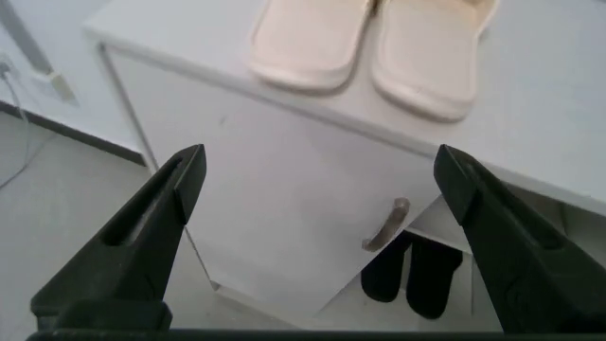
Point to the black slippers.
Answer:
[415,275]

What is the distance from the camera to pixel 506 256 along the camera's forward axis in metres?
0.083
